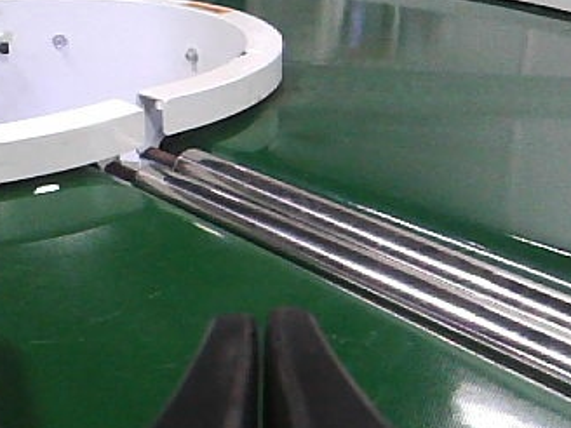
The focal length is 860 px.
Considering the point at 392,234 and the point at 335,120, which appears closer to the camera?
the point at 392,234

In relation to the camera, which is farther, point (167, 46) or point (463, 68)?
point (167, 46)

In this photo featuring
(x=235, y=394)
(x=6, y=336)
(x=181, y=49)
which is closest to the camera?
(x=235, y=394)

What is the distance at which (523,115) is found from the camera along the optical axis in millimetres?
811

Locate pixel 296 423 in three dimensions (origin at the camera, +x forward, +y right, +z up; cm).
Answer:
(9.3, 0.1, -2.2)

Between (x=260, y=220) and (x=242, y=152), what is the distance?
0.140 metres

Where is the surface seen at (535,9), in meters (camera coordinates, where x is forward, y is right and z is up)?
(1.263, 0.366, 0.301)

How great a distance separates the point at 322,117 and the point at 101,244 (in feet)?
1.027

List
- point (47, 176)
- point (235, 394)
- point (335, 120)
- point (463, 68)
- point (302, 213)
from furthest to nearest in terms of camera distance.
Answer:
point (463, 68) → point (335, 120) → point (47, 176) → point (302, 213) → point (235, 394)

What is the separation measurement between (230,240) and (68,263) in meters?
0.103

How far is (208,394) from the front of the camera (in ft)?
0.323

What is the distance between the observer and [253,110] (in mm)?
826

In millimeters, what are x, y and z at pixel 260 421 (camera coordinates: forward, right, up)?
(113, -3, -27)

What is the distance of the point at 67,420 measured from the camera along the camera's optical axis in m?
0.394

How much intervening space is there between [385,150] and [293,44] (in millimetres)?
385

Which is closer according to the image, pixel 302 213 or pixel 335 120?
pixel 302 213

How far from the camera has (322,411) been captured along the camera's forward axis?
93 millimetres

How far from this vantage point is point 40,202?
0.606m

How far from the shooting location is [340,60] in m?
0.993

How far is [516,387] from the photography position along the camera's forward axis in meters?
0.422

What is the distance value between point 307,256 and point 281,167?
164 millimetres

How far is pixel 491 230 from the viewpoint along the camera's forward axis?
1.932 feet

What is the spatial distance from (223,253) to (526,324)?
0.184 meters
